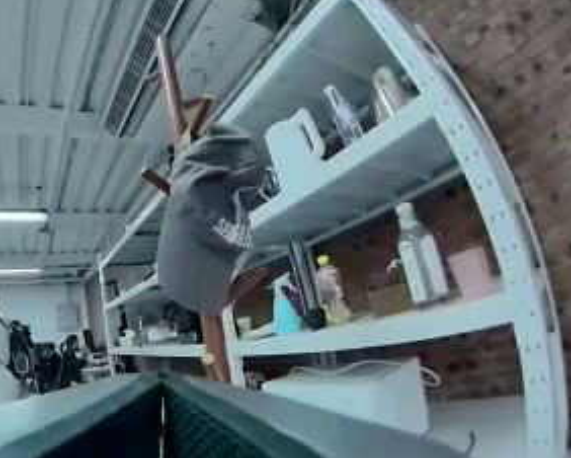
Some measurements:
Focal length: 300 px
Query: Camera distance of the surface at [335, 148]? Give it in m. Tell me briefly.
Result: Approximately 1.65 metres.
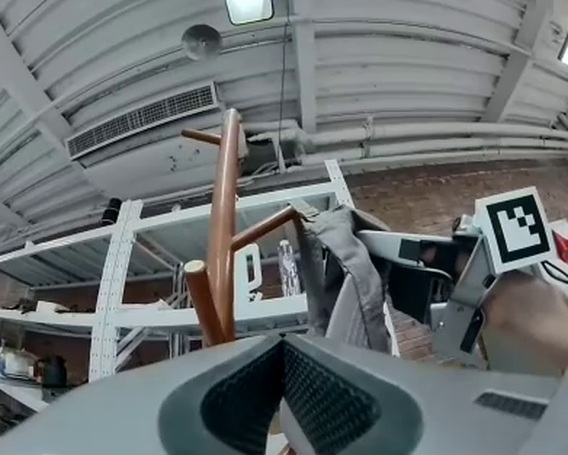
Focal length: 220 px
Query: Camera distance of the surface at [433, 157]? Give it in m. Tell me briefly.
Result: Approximately 1.56 metres.
